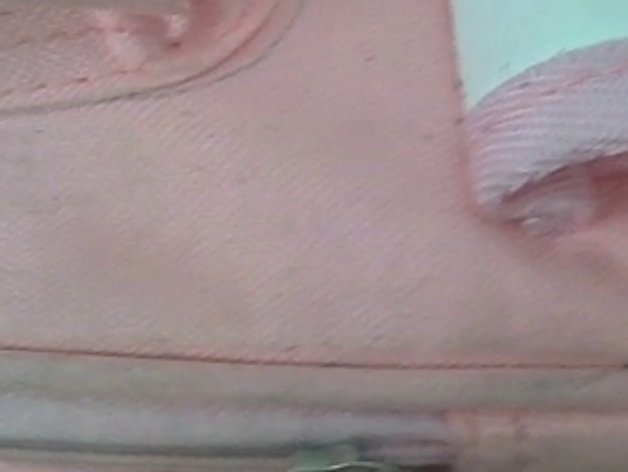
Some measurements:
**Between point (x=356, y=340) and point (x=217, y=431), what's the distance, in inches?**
0.8in.

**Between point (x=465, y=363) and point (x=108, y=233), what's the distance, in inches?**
1.8in.

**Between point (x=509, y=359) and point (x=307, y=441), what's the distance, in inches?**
1.0in.

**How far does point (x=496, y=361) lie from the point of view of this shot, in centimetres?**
9.6cm.

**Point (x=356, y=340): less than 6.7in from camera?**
Yes.

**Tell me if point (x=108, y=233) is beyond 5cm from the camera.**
Yes.

